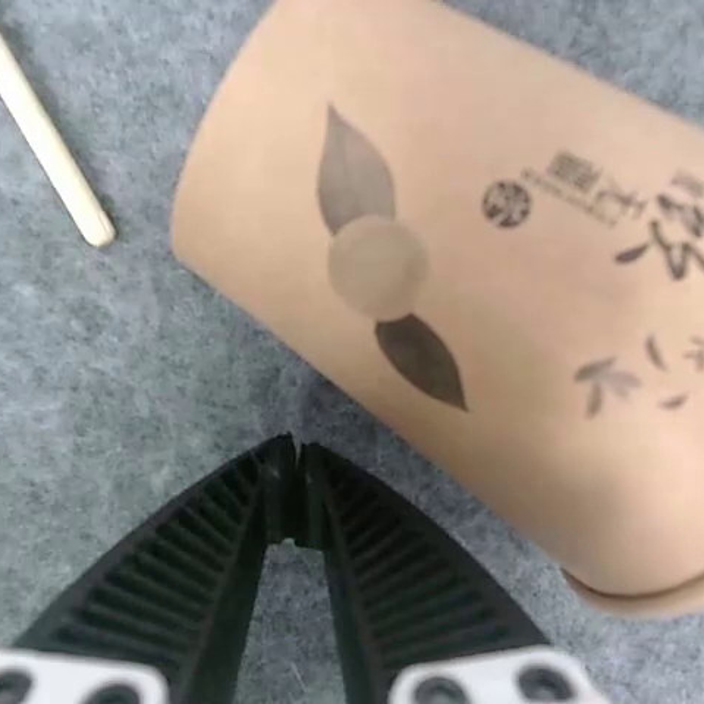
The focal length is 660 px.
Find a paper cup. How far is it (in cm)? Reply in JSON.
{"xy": [495, 321], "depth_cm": 8.1}
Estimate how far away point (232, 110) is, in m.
0.084
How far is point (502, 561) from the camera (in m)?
0.141
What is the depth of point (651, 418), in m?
0.077
